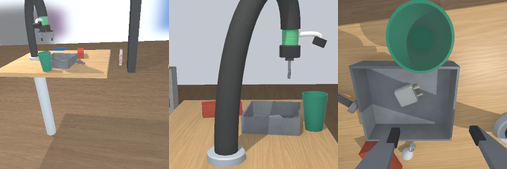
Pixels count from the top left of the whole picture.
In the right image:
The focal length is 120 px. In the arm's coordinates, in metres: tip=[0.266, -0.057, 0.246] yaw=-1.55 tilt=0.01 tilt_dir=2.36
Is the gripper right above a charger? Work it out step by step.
Charger: pixel (407, 95)
Where the gripper would land: (428, 76)
Gap right in the image: about -0.047 m
Gap up in the image: about -0.034 m
Image right, in the arm's axes = (cos(yaw), sin(yaw)) = (cos(-1.55), sin(-1.55)) = (0.021, -1.000)
Image up, in the arm's axes = (-sin(yaw), cos(yaw)) = (1.000, 0.021)
Move = gap right * image right + gap up * image up = -0.047 * (0.021, -1.000) + (-0.034) * (1.000, 0.021) = (-0.035, 0.046) m
Target = tip + move = (0.266, -0.057) + (-0.035, 0.046) = (0.231, -0.011) m
Length of the move = sqrt((-0.035)^2 + 0.046^2) = 0.058 m
Lined up (within 0.02 m)? 0.058 >= 0.02, so no
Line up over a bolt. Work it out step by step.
Bolt: pixel (343, 100)
Where the gripper would land: (428, 76)
Gap right in the image: about -0.187 m
Gap up in the image: about -0.047 m
Image right, in the arm's axes = (cos(yaw), sin(yaw)) = (cos(-1.55), sin(-1.55)) = (0.021, -1.000)
Image up, in the arm's axes = (-sin(yaw), cos(yaw)) = (1.000, 0.021)
Move = gap right * image right + gap up * image up = -0.187 * (0.021, -1.000) + (-0.047) * (1.000, 0.021) = (-0.051, 0.186) m
Target = tip + move = (0.266, -0.057) + (-0.051, 0.186) = (0.215, 0.129) m
Length of the move = sqrt((-0.051)^2 + 0.186^2) = 0.193 m
Already lined up (within 0.02 m)? 0.193 >= 0.02, so no
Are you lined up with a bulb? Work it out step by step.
Bulb: pixel (408, 151)
Where the gripper would land: (428, 76)
Gap right in the image: about -0.052 m
Gap up in the image: about -0.201 m
Image right, in the arm's axes = (cos(yaw), sin(yaw)) = (cos(-1.55), sin(-1.55)) = (0.021, -1.000)
Image up, in the arm's axes = (-sin(yaw), cos(yaw)) = (1.000, 0.021)
Move = gap right * image right + gap up * image up = -0.052 * (0.021, -1.000) + (-0.201) * (1.000, 0.021) = (-0.202, 0.048) m
Target = tip + move = (0.266, -0.057) + (-0.202, 0.048) = (0.064, -0.009) m
Length of the move = sqrt((-0.202)^2 + 0.048^2) = 0.208 m
Lined up (within 0.02 m)? 0.208 >= 0.02, so no
